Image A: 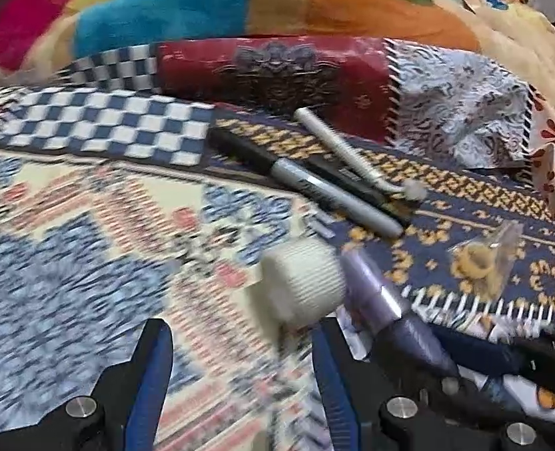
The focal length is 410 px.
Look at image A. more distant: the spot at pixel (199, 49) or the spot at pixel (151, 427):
spot at pixel (199, 49)
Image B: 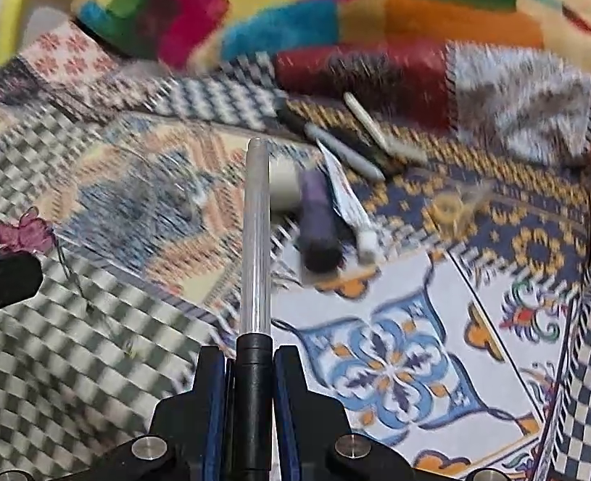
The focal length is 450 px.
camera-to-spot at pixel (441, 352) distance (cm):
25
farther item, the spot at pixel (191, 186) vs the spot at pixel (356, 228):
spot at pixel (191, 186)
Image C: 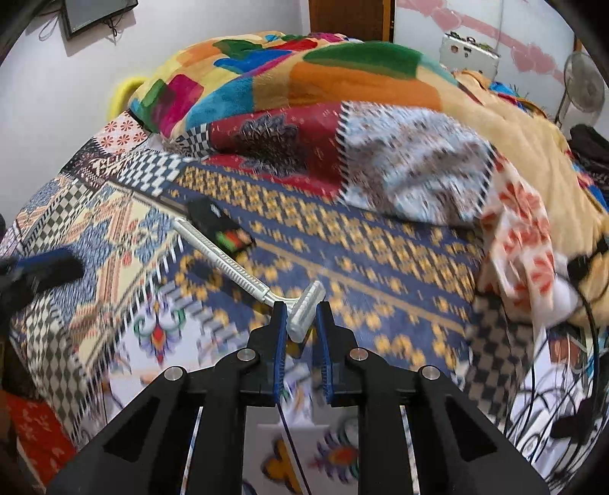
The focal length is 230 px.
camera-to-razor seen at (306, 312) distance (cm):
13
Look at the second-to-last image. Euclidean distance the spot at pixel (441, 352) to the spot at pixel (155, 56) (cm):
61
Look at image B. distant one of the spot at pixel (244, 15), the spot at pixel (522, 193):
spot at pixel (244, 15)
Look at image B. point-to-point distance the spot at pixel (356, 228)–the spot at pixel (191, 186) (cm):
15
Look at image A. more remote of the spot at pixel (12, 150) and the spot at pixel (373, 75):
spot at pixel (373, 75)
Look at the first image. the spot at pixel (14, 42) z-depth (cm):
35
